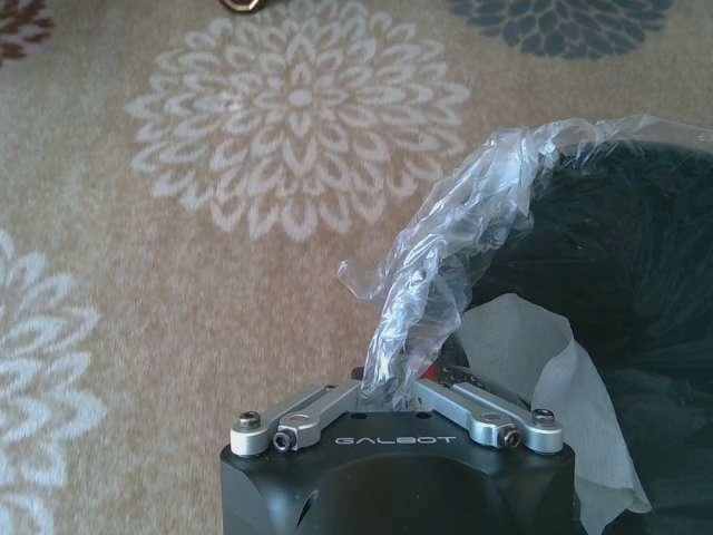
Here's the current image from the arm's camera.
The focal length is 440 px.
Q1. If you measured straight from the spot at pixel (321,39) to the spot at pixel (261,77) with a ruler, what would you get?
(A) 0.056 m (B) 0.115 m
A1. (B)

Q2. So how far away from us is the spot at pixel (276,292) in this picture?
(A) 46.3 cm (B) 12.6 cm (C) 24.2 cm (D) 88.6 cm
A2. (A)

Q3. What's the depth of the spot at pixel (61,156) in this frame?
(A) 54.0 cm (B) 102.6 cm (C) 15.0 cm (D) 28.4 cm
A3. (A)

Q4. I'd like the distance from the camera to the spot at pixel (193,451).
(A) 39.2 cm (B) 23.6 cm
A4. (A)

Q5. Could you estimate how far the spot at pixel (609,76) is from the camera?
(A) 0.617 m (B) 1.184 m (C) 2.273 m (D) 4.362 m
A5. (A)

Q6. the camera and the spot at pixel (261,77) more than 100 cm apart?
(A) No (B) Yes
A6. (A)

